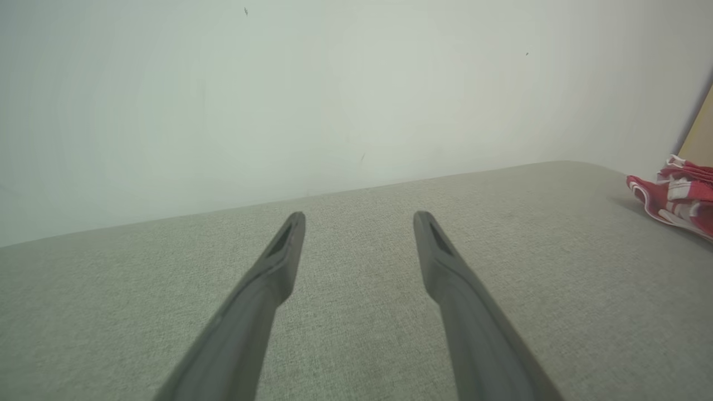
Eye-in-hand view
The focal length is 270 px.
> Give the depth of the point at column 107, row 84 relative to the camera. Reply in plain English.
From the lens, the point at column 107, row 84 is about 38.5 cm away.
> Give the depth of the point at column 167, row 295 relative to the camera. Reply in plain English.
From the lens, the point at column 167, row 295 is about 21.1 cm away.
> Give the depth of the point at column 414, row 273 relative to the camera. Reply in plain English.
From the lens, the point at column 414, row 273 is about 23.7 cm away.
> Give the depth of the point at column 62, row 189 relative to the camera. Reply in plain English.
From the lens, the point at column 62, row 189 is about 41.7 cm away.
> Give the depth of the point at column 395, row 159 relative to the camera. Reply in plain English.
From the lens, the point at column 395, row 159 is about 59.6 cm away.
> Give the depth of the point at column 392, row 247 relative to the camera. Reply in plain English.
From the lens, the point at column 392, row 247 is about 26.7 cm away.
